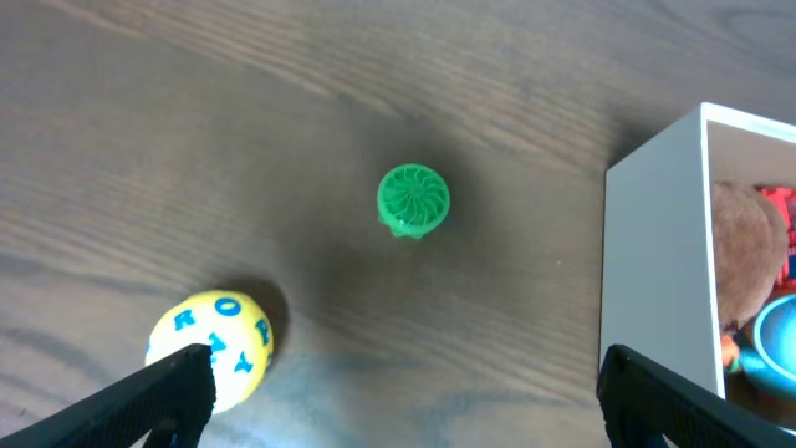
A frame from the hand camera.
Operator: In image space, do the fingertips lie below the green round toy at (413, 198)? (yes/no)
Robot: yes
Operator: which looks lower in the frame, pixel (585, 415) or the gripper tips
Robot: pixel (585, 415)
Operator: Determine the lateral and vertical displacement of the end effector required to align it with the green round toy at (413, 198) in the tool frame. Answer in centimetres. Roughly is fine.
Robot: 1 cm to the right; 4 cm down
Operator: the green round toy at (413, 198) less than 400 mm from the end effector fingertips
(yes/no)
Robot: yes
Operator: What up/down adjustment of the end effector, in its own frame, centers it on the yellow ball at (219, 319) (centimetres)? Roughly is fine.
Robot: 7 cm down
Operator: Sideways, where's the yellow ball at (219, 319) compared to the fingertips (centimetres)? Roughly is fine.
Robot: 10 cm to the left
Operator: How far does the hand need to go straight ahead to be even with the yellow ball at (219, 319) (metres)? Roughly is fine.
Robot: 0.10 m
